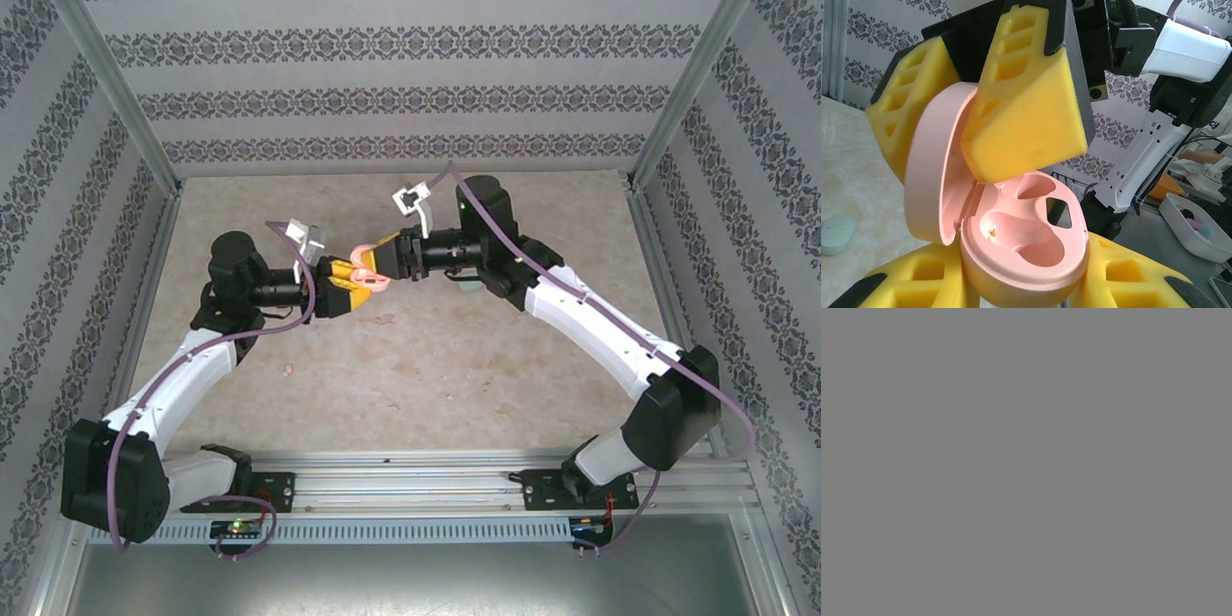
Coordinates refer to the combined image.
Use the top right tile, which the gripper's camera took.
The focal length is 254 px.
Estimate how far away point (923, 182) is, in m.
0.060
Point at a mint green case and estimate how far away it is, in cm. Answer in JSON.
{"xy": [837, 234], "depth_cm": 36.1}
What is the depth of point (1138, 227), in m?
0.756
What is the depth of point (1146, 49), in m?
0.213
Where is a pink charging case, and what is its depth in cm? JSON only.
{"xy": [1026, 247], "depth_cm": 7.7}
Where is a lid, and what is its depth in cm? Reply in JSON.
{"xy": [933, 186], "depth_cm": 6.0}
